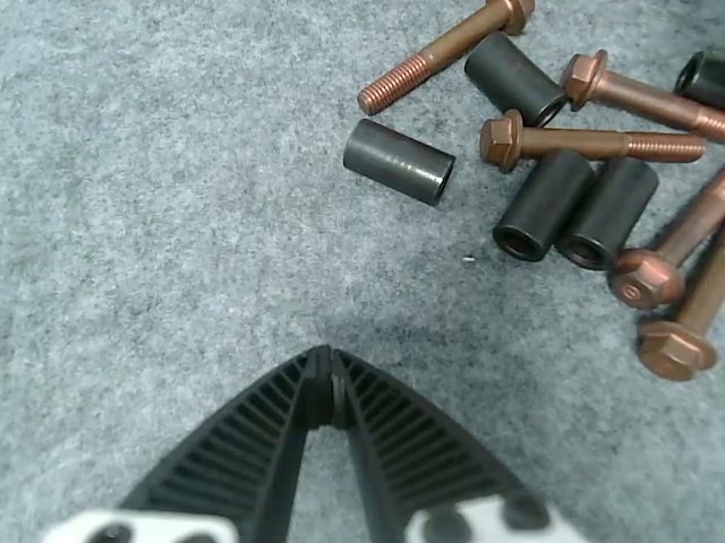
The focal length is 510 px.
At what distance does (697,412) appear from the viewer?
0.501ft

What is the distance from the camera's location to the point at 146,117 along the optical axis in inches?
7.43

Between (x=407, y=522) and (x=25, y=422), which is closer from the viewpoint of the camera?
(x=407, y=522)

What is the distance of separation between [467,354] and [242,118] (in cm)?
11.6

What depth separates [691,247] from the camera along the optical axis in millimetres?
158

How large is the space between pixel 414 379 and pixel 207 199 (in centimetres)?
9.3

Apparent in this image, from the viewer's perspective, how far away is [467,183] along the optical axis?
7.01 inches

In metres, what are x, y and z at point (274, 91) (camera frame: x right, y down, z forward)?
(-0.032, -0.068, 0.192)

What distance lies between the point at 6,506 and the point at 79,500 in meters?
0.02

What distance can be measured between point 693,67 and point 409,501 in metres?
0.18

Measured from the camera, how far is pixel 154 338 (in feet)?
0.53

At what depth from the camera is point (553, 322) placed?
162mm

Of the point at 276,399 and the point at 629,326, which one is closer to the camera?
the point at 276,399

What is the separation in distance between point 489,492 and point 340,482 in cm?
7.8

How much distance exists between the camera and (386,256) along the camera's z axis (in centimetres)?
17.0

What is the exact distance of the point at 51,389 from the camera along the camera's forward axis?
0.16 m

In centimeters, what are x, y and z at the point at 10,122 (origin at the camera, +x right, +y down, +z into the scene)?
(-12.9, -5.5, 18.9)

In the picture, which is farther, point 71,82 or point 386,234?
point 71,82

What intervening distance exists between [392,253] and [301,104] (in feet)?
0.22

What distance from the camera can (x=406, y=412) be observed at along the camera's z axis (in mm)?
101

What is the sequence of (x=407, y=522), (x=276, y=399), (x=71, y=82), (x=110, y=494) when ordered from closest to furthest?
(x=407, y=522), (x=276, y=399), (x=110, y=494), (x=71, y=82)

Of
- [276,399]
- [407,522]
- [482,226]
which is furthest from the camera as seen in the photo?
[482,226]

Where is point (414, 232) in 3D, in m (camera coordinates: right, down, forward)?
(0.018, -0.013, 0.173)
